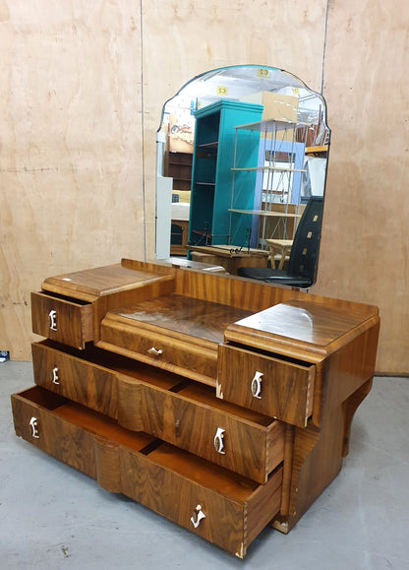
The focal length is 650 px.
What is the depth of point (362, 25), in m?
2.46
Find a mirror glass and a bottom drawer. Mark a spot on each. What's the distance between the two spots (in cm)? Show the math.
Mirror glass: at (239, 167), depth ~ 227.0 cm
Bottom drawer: at (149, 470), depth ~ 184.0 cm
Difference in the image plane ~ 96.6 cm
Depth difference = 227.0 - 184.0 = 43.0 cm
Total distance = sqrt(difference in the image plane**2 + depth difference**2) = sqrt(96.6**2 + 43.0**2) = 105.7 cm
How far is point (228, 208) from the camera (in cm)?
230.3
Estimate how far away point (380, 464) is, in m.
2.19
